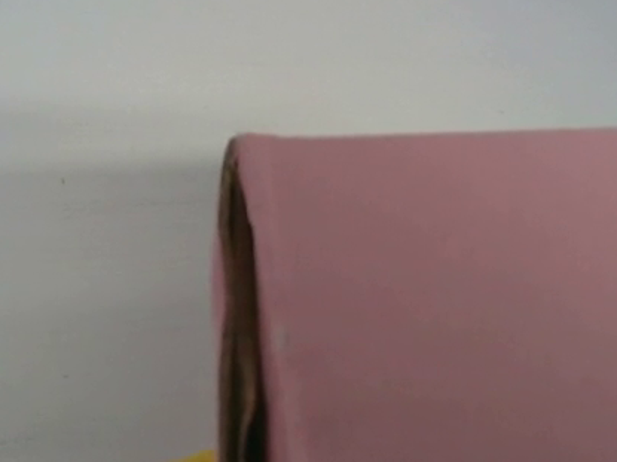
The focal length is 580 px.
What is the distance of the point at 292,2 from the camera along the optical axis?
1.305 ft

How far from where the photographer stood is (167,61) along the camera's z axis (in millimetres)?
333

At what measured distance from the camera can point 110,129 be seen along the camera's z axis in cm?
29.4

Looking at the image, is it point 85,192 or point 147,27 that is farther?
point 147,27

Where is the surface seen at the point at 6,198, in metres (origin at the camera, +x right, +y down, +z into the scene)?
(-0.137, -0.015, 0.255)

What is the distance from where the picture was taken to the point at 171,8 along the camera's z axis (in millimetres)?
360

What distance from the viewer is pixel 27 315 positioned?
227mm

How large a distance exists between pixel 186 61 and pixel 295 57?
6.9cm

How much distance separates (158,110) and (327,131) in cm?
9.5

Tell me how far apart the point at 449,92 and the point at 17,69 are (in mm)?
260

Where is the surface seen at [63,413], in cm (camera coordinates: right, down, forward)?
(-9.3, 6.9, 21.0)

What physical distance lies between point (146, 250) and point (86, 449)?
0.297 feet

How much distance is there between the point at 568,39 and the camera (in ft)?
1.54

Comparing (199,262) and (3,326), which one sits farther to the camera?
(199,262)

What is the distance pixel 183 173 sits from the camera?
29.2cm

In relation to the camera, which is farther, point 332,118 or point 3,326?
point 332,118

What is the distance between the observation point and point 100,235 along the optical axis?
25.8cm
